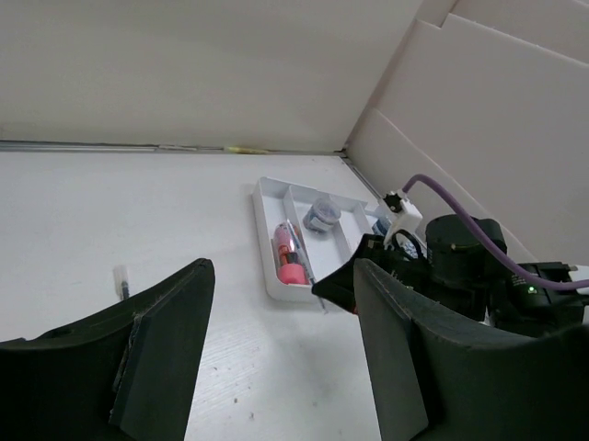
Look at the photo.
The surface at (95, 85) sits 59.2 centimetres from the camera.
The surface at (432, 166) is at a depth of 88.3 centimetres.
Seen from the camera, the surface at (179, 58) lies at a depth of 63.3 centimetres.
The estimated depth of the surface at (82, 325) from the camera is 8.1 centimetres.
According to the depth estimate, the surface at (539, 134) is 69.6 centimetres from the camera.
